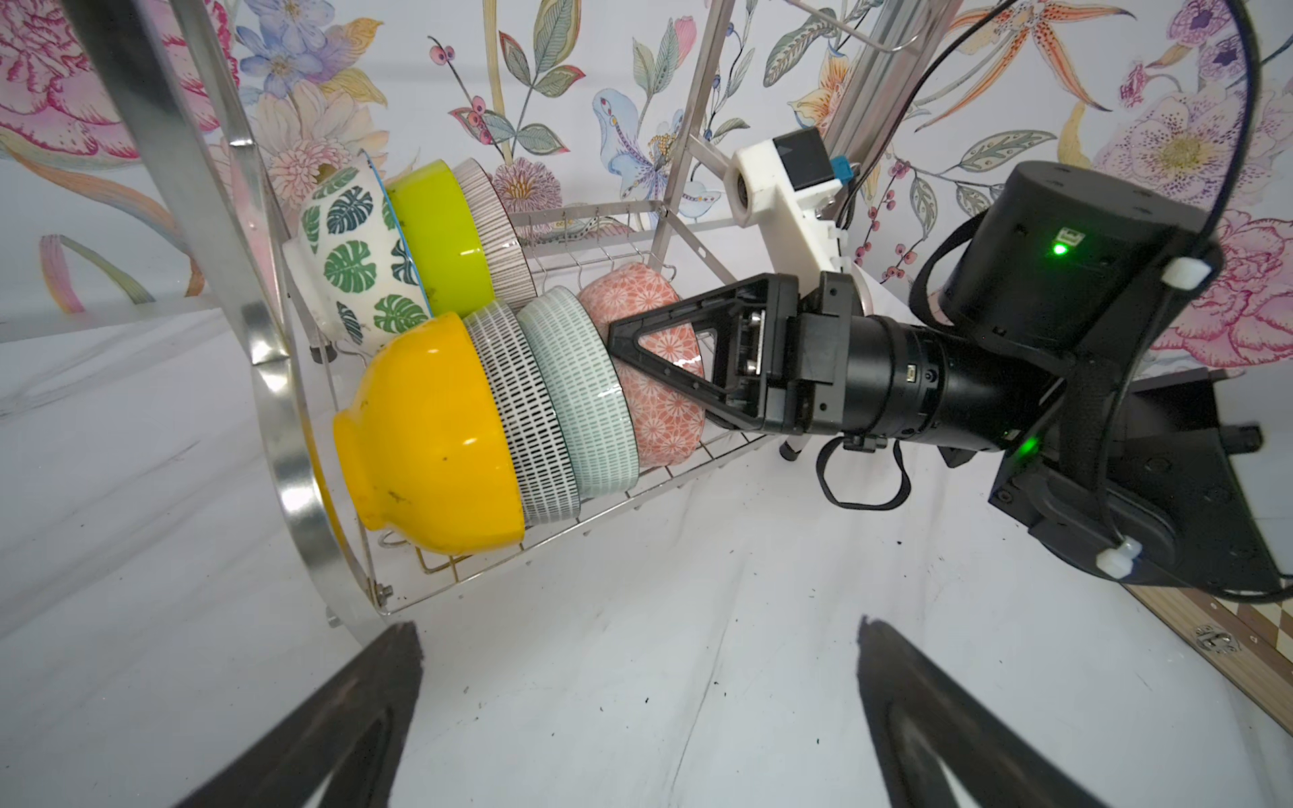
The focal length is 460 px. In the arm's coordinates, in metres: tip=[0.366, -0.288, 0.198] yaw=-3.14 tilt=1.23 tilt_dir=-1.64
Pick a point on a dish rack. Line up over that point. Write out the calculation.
Dish rack: pixel (334, 548)
Going straight down, the gripper lands at: (561, 771)
Error right in the image ~ -0.091 m
Error up in the image ~ 0.042 m
Image right, in the arm's axes = (cos(yaw), sin(yaw)) = (cos(-3.14), sin(-3.14)) = (-1.000, -0.002)
Image up, in the arm's axes = (-sin(yaw), cos(yaw)) = (0.002, -1.000)
Move = error right * image right + error up * image up = -0.091 * (-1.000, -0.002) + 0.042 * (0.002, -1.000) = (0.091, -0.042) m
Target = tip + move = (0.366, -0.288) + (0.091, -0.042) = (0.457, -0.330) m
Distance to move = sqrt(0.091**2 + (-0.042)**2) = 0.100 m
Lined up before moving (within 0.02 m)? 0.100 >= 0.02, so no
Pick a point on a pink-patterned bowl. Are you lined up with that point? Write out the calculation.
Pink-patterned bowl: pixel (635, 290)
Going straight down, the gripper lands at: (561, 771)
Error right in the image ~ 0.005 m
Error up in the image ~ 0.164 m
Image right, in the arm's axes = (cos(yaw), sin(yaw)) = (cos(-3.14), sin(-3.14)) = (-1.000, -0.002)
Image up, in the arm's axes = (-sin(yaw), cos(yaw)) = (0.002, -1.000)
Move = error right * image right + error up * image up = 0.005 * (-1.000, -0.002) + 0.164 * (0.002, -1.000) = (-0.005, -0.164) m
Target = tip + move = (0.366, -0.288) + (-0.005, -0.164) = (0.361, -0.452) m
Distance to move = sqrt((-0.005)**2 + (-0.164)**2) = 0.164 m
Lined up (within 0.02 m)? 0.164 >= 0.02, so no
